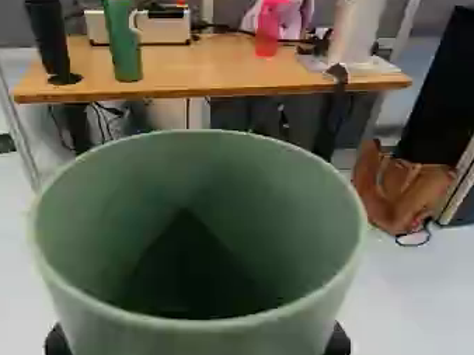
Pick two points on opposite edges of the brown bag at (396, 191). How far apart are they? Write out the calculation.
Real span ≈ 38.6 cm
Edges: (352, 175), (440, 207)
Span in pixels = √((440 - 352)² + (207 - 175)²) = 94 px
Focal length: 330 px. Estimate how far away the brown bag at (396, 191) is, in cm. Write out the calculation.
Depth = focal length × real span / span in pixels = 330 × 38.6 / 94 = 135.5 cm
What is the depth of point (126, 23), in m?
0.802
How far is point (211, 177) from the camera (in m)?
0.113
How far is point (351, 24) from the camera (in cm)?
90.4
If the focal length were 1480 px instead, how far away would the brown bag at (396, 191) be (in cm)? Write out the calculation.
Depth = focal length × real span / span in pixels = 1480 × 38.6 / 94 = 607.7 cm
